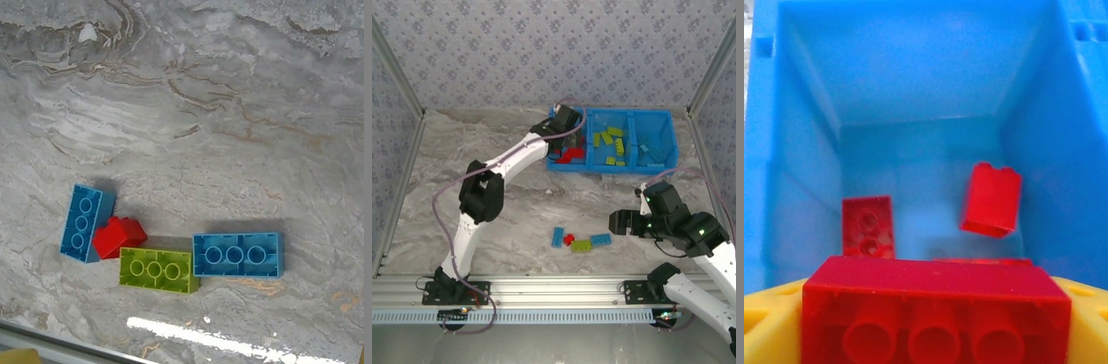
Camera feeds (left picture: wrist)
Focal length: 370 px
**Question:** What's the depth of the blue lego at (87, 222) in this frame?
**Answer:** Around 31.2 centimeters.

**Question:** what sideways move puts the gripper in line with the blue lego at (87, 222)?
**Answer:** Looks like 9.4 centimeters left.

